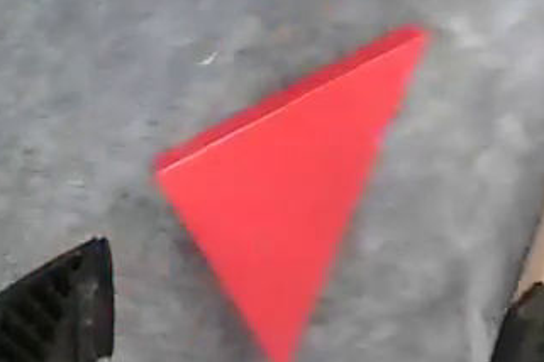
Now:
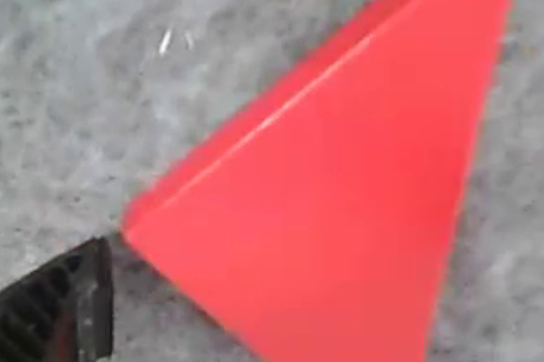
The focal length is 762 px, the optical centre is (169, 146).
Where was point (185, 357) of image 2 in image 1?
[161, 275]
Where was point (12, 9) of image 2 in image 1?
[121, 16]
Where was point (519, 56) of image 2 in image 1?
[403, 117]
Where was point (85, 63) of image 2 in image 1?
[153, 60]
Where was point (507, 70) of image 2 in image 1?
[397, 123]
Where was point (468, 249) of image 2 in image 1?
[352, 233]
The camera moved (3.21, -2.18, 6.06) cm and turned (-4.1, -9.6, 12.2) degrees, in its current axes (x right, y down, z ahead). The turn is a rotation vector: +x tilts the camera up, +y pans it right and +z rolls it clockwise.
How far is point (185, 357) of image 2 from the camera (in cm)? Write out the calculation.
In image 1: (161, 275)
Lens distortion: small
Without the rotation = (161, 275) rotated by (4.1, 9.6, -12.2) degrees = (310, 206)
Parallax in y = 206 - 357 = -151 px
Pixels from centre = 206 - 146 = 60 px
Depth = (focal length * move down - pixels from centre * move ahead) / parallax = (762 * (-2.18) - 60 * 6.06) / (-151) = (-1661.16 - 363.6) / (-151) = -2024.76 / (-151) = 13.4 cm
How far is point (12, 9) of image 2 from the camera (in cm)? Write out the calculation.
In image 1: (121, 16)
Lens distortion: small
Without the rotation = (121, 16) rotated by (4.1, 9.6, -12.2) degrees = (216, -41)
Parallax in x = 216 - 12 = 204 px
Pixels from centre = 216 - 169 = 47 px
Depth = (focal length * move right - pixels from centre * move ahead) / parallax = (762 * 3.21 - 47 * 6.06) / 204 = (2446.02 - 284.82) / 204 = 2161.2 / 204 = 10.6 cm
